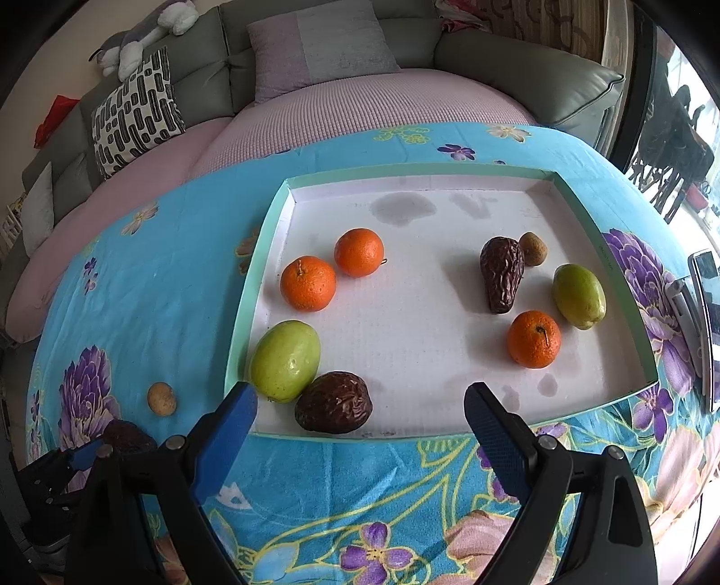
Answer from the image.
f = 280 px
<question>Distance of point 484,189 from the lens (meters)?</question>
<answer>0.245 m</answer>
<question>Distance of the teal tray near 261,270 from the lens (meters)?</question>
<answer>0.204 m</answer>
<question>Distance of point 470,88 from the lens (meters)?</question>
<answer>0.424 m</answer>
